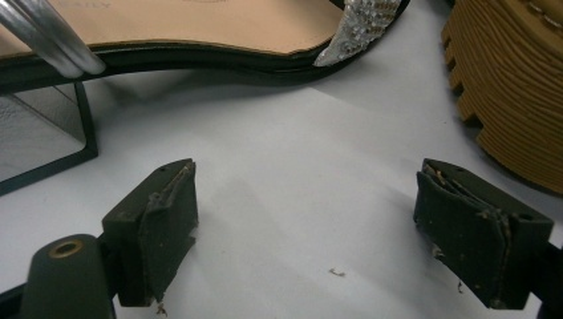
- depth of the spot at (215, 49) (millimetres): 110
- d(the spot at (286, 255), the spot at (121, 104)) (millimetres): 103
- direct distance the spot at (368, 95)–the spot at (457, 53) (millimetres): 43
- foreground pick, the spot at (457, 53) vs the spot at (286, 255): spot at (286, 255)
